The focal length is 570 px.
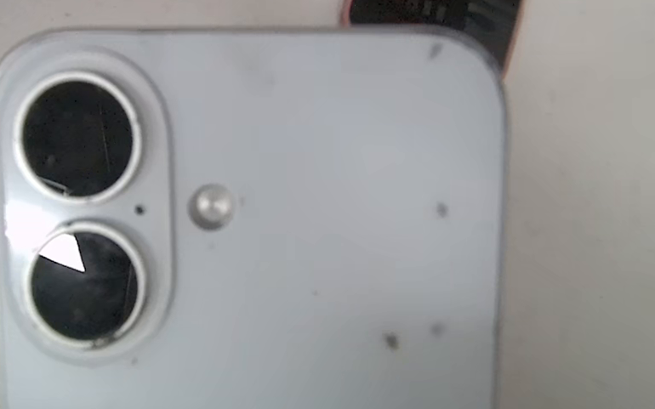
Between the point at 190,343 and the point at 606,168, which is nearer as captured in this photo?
the point at 190,343

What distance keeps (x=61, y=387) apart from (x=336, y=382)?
0.124ft

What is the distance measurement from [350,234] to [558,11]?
9.38 inches

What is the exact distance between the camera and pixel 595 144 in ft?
0.875

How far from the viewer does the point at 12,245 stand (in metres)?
0.070

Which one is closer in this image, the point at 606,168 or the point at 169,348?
the point at 169,348

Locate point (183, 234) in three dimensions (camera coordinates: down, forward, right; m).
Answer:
(0.004, 0.075, -0.019)

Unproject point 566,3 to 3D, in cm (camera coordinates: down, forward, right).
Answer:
(-8.7, 27.9, 10.8)

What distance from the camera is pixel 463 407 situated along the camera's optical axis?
8.6 cm

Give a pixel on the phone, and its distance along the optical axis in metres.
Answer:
[256,309], 0.078 metres

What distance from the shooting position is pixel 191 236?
0.246 feet

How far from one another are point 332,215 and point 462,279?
21mm

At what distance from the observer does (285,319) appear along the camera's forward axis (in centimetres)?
7.9

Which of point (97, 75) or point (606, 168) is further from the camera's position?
point (606, 168)

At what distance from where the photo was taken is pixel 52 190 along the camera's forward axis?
0.230 feet

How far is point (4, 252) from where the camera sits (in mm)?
71

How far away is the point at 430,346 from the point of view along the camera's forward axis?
3.31 inches
